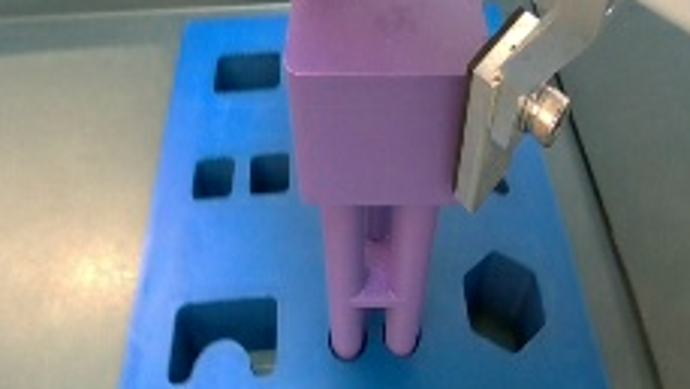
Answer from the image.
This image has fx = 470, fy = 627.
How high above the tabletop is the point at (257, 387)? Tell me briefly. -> The point at (257, 387) is 5.0 cm above the tabletop.
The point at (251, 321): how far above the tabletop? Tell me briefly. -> The point at (251, 321) is 3.3 cm above the tabletop.
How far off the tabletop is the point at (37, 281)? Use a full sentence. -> Measured up from the tabletop, the point at (37, 281) is at 0.0 cm.
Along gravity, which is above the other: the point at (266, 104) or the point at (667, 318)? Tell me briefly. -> The one that's higher is the point at (266, 104).
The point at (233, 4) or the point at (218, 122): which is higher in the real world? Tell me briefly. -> The one that's higher is the point at (218, 122).
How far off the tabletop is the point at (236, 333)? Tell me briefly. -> The point at (236, 333) is 2.4 cm above the tabletop.
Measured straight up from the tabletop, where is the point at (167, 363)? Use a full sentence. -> Relative to the tabletop, the height of the point at (167, 363) is 5.0 cm.
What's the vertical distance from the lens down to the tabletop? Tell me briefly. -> The camera is 26.3 cm above the tabletop.
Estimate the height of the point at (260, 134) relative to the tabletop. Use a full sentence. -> Measured up from the tabletop, the point at (260, 134) is at 5.0 cm.
